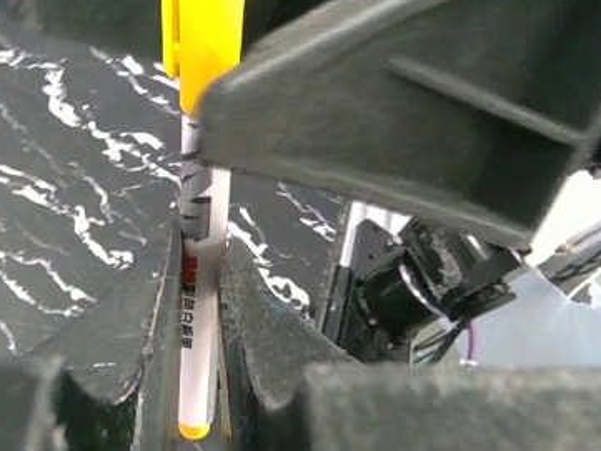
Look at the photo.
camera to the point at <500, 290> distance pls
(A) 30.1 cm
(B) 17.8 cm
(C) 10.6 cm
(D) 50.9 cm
D

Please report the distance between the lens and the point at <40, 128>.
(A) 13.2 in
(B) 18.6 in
B

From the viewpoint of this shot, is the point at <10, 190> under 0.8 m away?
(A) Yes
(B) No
A

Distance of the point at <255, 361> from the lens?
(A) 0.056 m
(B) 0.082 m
B

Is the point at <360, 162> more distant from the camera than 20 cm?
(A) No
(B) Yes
A

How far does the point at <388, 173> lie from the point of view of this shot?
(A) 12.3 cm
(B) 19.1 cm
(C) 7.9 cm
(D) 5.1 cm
A

